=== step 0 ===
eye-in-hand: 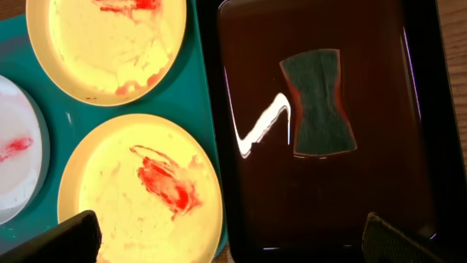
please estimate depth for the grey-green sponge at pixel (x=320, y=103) That's 25.9 cm.
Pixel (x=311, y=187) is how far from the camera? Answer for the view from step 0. 26.4 cm or so.
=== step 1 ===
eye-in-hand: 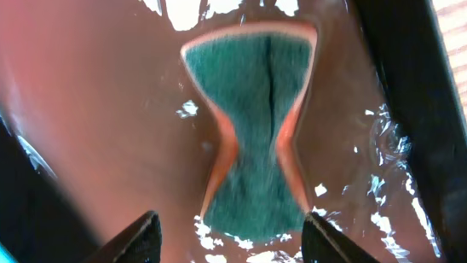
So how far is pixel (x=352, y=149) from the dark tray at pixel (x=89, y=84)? That's roughly 13.2 cm.
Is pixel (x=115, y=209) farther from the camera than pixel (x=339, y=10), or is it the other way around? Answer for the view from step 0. pixel (x=115, y=209)
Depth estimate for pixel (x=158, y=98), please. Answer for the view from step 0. It's roughly 29.8 cm from the lens.
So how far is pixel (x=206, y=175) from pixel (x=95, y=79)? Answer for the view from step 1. 7.2 cm
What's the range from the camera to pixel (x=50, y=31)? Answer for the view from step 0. Somewhere near 30.4 cm.
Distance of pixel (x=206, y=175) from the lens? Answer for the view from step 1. It's 14.5 cm away.
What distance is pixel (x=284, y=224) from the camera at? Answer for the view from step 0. That's 27.0 cm.
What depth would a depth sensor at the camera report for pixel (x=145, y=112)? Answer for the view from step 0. Somewhere near 30.1 cm.
